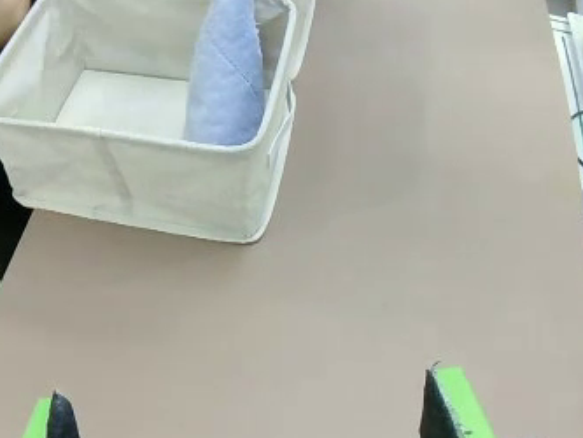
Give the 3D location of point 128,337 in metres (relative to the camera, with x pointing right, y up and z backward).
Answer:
(-0.148, -0.110, -0.564)

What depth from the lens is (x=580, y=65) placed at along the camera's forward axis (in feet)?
3.367

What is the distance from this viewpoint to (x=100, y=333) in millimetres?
565

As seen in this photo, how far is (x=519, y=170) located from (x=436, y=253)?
0.523ft

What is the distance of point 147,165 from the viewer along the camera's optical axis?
0.544 meters

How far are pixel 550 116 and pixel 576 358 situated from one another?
31.5 cm

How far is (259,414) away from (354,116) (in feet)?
1.178

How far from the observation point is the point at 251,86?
596 mm

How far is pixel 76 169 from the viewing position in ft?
1.860

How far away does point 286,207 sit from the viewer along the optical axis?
0.653 metres

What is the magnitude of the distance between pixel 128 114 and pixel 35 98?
112mm

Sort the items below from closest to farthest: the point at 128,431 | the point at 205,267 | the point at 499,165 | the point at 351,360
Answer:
the point at 128,431 < the point at 351,360 < the point at 205,267 < the point at 499,165

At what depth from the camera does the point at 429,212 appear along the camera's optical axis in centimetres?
65.9

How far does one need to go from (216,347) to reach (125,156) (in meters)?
0.190

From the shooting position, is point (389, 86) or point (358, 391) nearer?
point (358, 391)

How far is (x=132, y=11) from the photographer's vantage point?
667 mm

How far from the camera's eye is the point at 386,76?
0.765 meters

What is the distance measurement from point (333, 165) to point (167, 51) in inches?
9.27

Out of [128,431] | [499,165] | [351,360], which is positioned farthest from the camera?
[499,165]

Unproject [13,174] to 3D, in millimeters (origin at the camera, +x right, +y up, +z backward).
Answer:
(-277, 45, -591)

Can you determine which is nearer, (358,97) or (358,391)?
(358,391)

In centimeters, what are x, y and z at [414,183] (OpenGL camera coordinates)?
(13.4, 3.8, -68.0)

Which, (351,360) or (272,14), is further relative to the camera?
(272,14)
